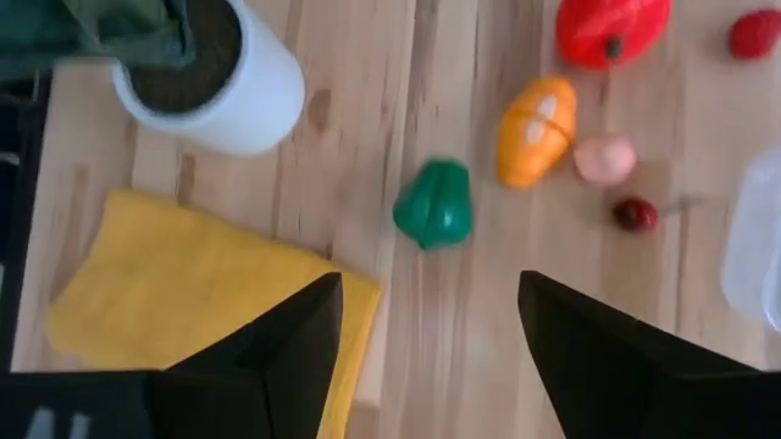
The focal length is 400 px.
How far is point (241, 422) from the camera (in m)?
0.052
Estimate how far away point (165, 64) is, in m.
0.223
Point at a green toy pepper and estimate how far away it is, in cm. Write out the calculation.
Position in the image: (432, 207)
Edge pixels: (432, 160), (432, 249)
Size in the image = 249 - 160 = 89 px
Actual size: about 5.4 cm
Distance = focal length * actual size / size in the image = 400 * 5.4 / 89 = 24.3 cm
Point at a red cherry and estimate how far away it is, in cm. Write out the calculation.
Position in the image: (636, 214)
Edge pixels: (635, 196), (635, 232)
Size in the image = 232 - 196 = 36 px
Actual size: about 2.1 cm
Distance = focal length * actual size / size in the image = 400 * 2.1 / 36 = 23.3 cm
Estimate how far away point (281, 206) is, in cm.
29.1
